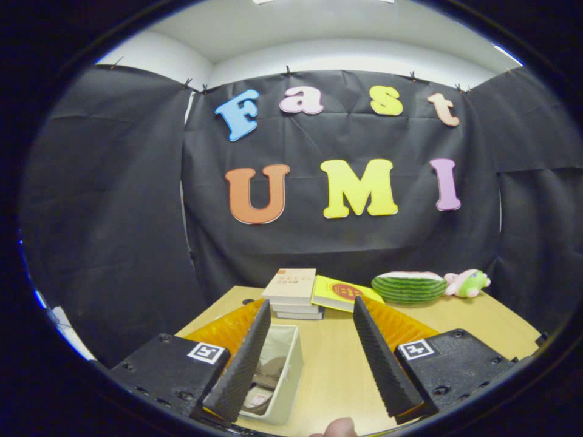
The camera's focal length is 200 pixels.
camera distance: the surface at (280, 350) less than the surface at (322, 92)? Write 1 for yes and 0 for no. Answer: 1
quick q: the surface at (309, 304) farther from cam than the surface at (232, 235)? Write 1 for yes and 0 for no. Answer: 0
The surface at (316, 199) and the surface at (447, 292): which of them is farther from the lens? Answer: the surface at (316, 199)
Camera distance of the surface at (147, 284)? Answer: 29 inches
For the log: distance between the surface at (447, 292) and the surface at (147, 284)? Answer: 52 inches
